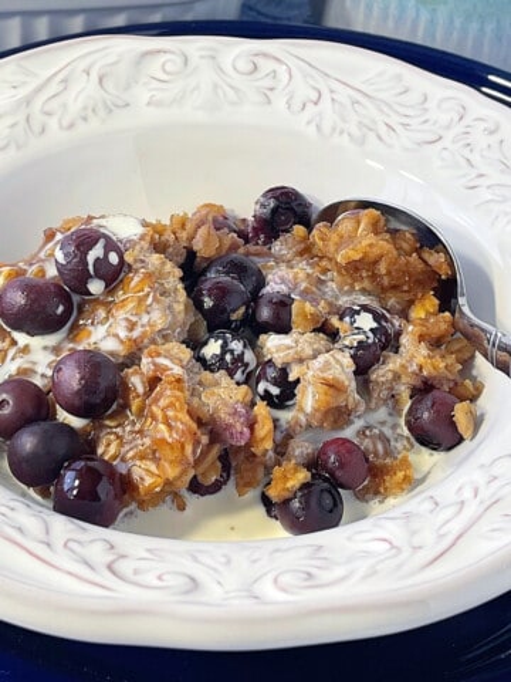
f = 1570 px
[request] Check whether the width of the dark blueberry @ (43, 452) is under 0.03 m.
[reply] Yes
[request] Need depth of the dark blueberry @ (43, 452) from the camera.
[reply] Maybe 27.7 cm.
